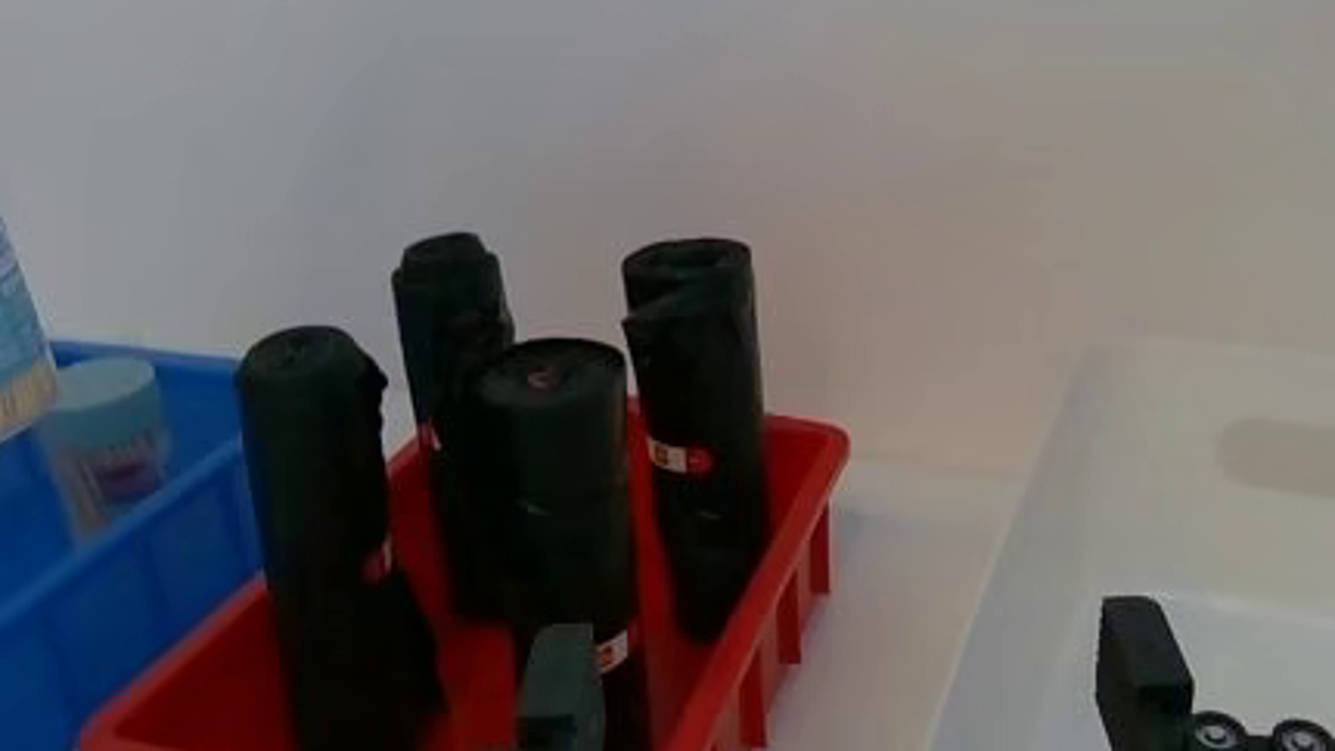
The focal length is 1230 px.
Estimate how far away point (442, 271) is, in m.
0.450
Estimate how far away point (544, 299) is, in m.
0.651
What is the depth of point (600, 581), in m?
0.367
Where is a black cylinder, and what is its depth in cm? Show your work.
Position in the image: (361, 671)
Edges: (265, 569), (388, 546)
Size in the image = sqrt((388 - 265)**2 + (569 - 546)**2) = 125 px
Real size ~ 3.7 cm
Depth = focal length * real size / size in the image = 1230 * 3.7 / 125 = 36.4 cm
